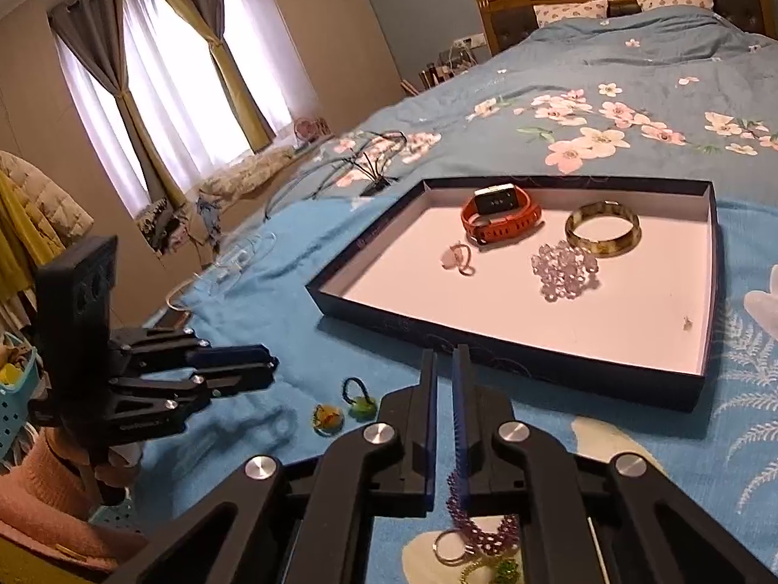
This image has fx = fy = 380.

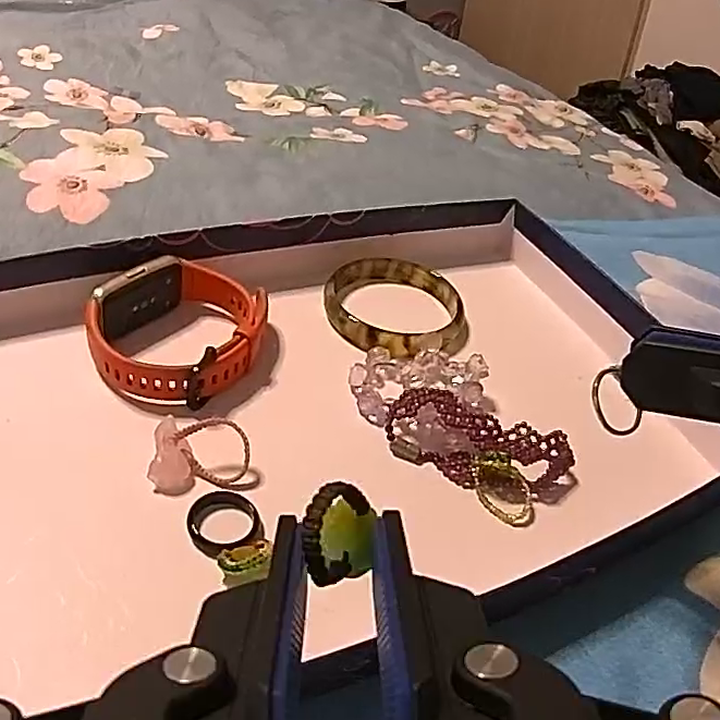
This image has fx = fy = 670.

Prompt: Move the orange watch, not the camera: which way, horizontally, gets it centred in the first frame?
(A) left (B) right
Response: (A) left

